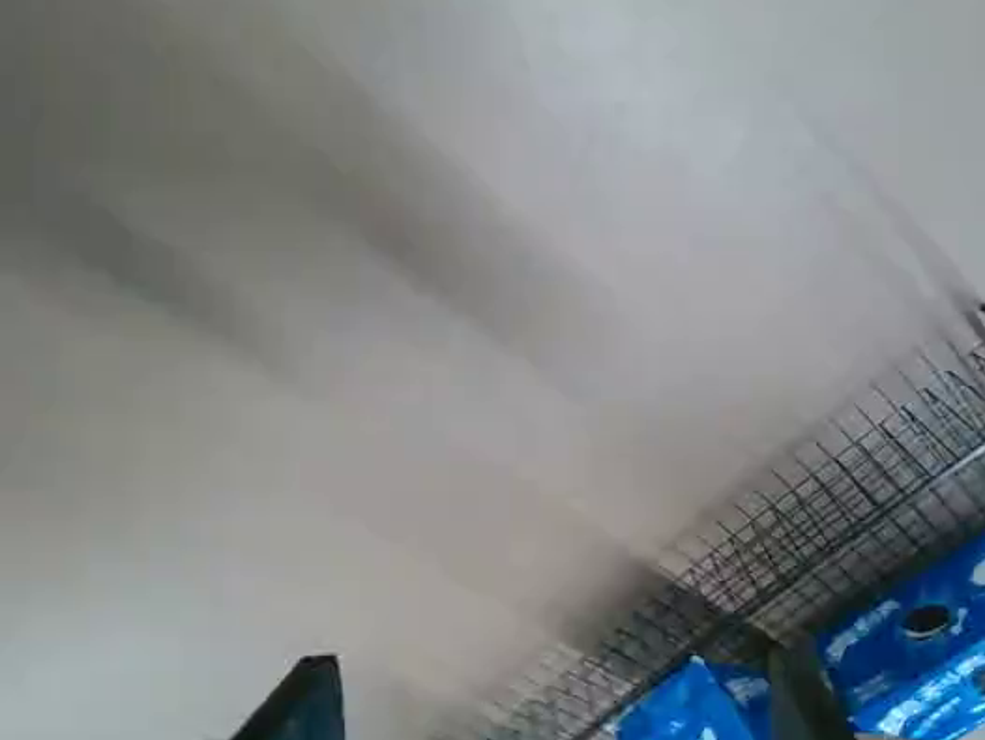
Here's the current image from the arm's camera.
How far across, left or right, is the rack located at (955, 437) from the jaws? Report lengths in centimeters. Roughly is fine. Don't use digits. right by eighteen centimetres
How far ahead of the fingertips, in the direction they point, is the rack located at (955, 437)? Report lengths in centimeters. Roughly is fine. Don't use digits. twenty-one centimetres
